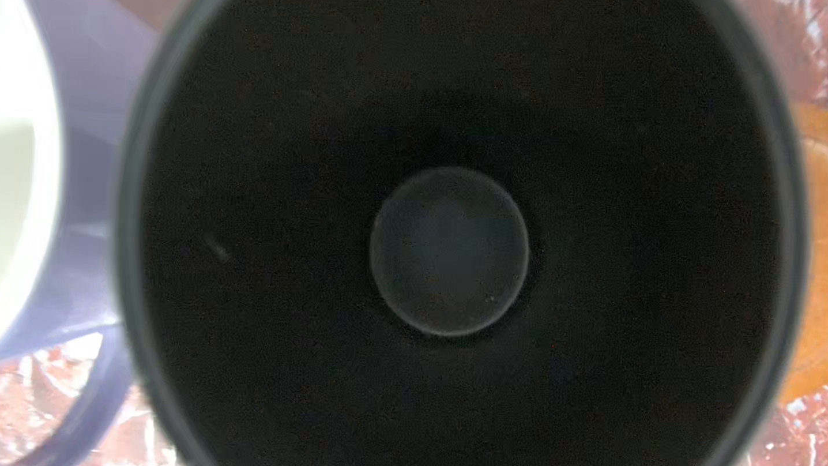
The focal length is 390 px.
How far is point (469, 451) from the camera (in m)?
0.085
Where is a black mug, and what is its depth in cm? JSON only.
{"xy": [463, 228], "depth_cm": 14.5}
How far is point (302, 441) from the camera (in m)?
0.070
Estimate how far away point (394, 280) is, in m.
0.146
